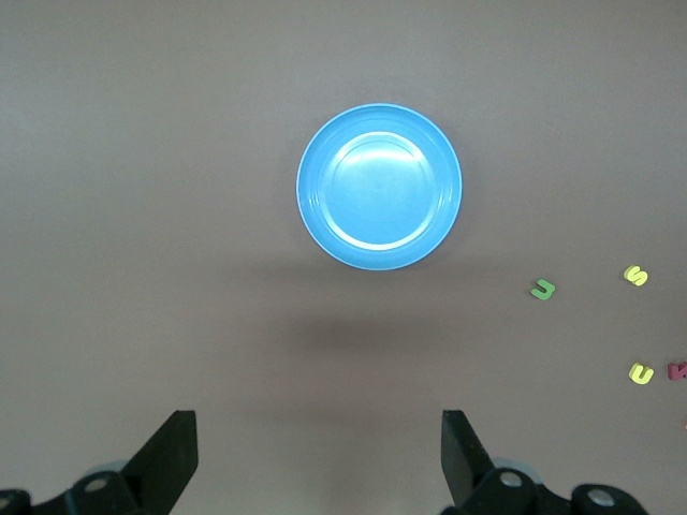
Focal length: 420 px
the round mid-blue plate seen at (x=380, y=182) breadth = 0.196 m.
